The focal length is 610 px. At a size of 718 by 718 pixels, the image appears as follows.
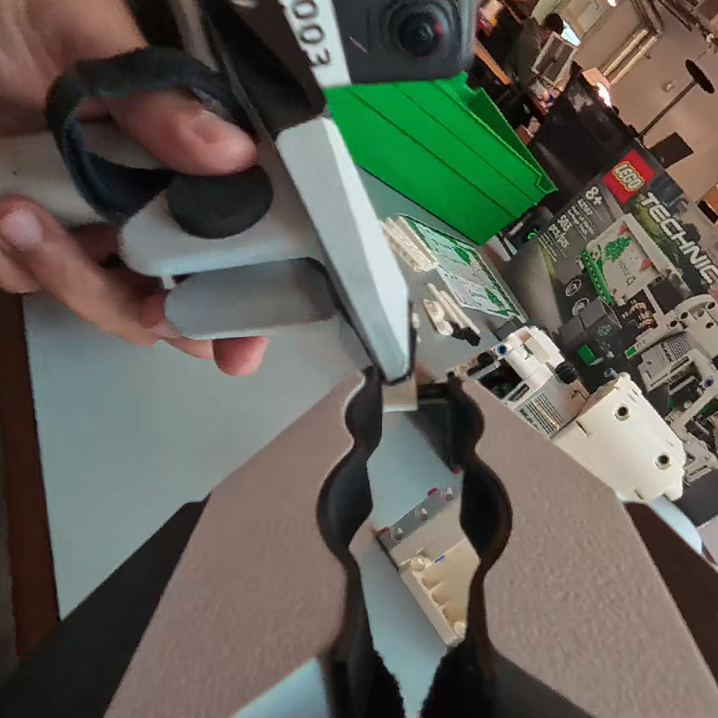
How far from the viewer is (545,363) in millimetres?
332

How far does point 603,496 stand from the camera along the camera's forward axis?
9.0 cm

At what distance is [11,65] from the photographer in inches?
7.47

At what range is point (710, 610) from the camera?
0.07 m

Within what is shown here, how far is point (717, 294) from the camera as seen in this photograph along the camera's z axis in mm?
544

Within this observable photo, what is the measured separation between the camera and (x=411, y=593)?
0.25m

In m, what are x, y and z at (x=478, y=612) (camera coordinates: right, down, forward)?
(0.015, 0.032, 0.071)

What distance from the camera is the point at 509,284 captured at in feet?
2.30

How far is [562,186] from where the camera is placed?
186.7cm

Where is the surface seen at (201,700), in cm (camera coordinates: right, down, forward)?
(-1.7, 3.8, 6.4)

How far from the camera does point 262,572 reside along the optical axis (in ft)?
0.27
